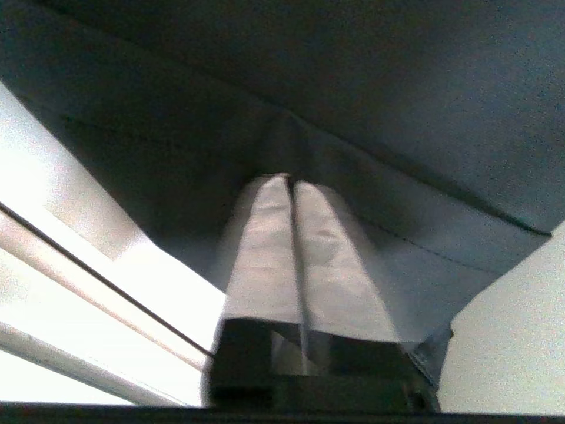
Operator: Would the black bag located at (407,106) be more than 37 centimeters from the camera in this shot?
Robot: nope
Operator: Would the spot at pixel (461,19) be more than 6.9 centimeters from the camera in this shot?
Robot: yep
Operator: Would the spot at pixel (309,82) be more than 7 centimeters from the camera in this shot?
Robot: yep
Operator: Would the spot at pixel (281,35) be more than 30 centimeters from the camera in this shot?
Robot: nope
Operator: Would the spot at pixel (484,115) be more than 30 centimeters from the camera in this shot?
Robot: nope
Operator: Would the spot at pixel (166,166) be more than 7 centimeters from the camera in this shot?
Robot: yep
